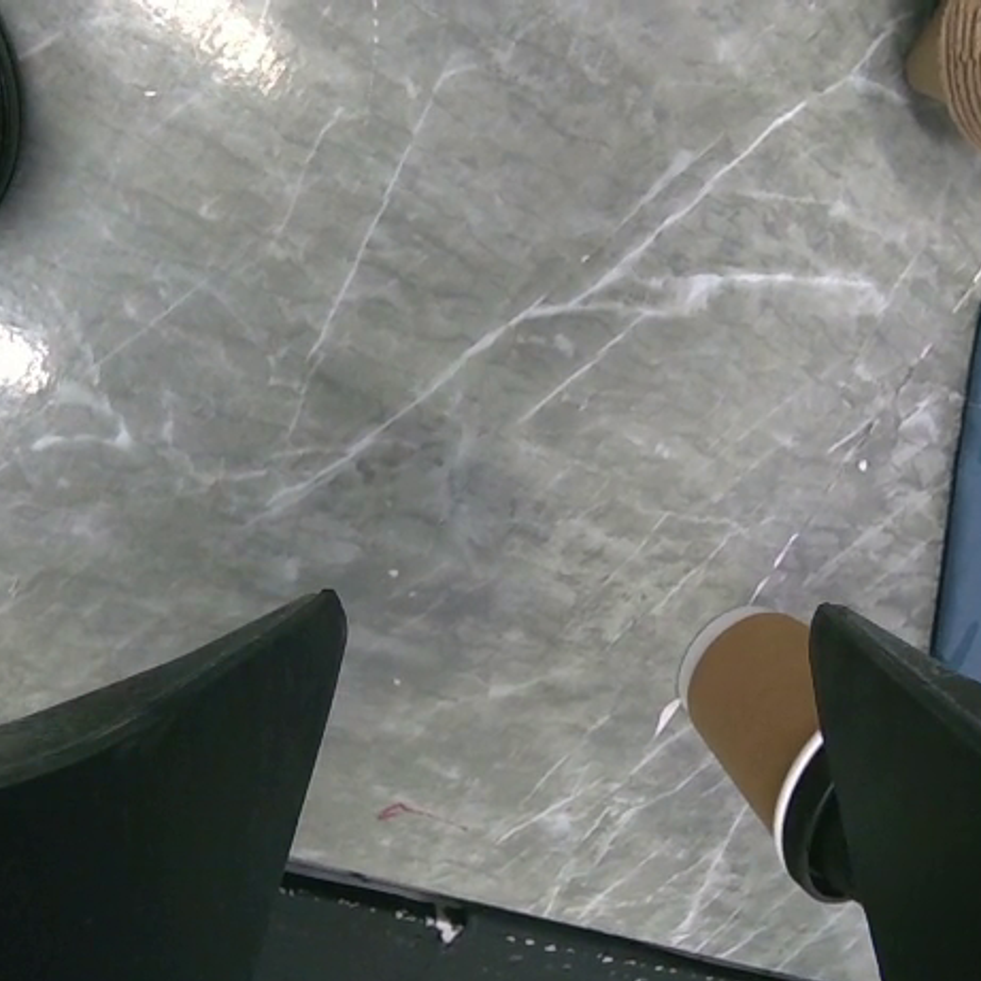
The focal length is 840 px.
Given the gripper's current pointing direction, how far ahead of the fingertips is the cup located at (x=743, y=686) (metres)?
0.078
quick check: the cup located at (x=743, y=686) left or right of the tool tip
right
